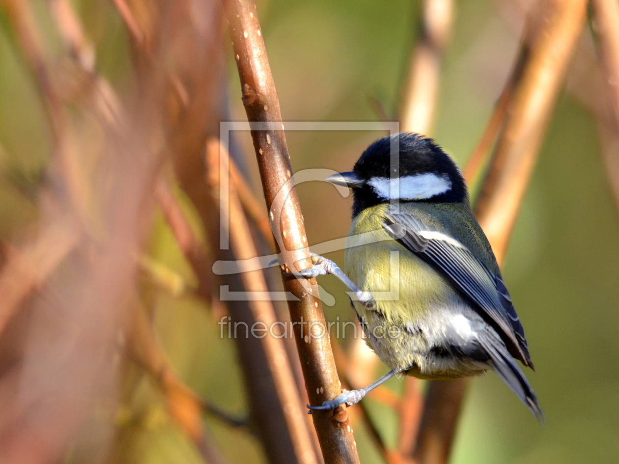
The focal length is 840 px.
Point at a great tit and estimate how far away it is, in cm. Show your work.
Pixel: (424, 271)
Edges: (374, 143), (540, 420)
Apparent size = sqrt((540 - 374)**2 + (420 - 143)**2) = 323 px
Real size ~ 11.5 cm
Depth = focal length * real size / apparent size = 840 * 11.5 / 323 = 29.9 cm
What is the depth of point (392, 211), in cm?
31.9
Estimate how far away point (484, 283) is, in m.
0.299
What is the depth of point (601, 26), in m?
0.265
